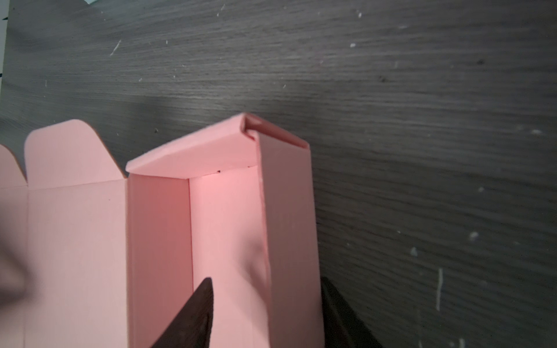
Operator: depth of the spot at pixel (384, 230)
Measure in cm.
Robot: ~9.2 cm
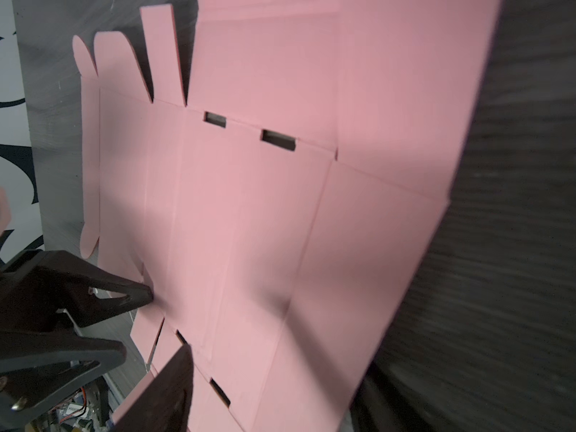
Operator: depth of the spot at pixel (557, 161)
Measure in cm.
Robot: ~6.3 cm
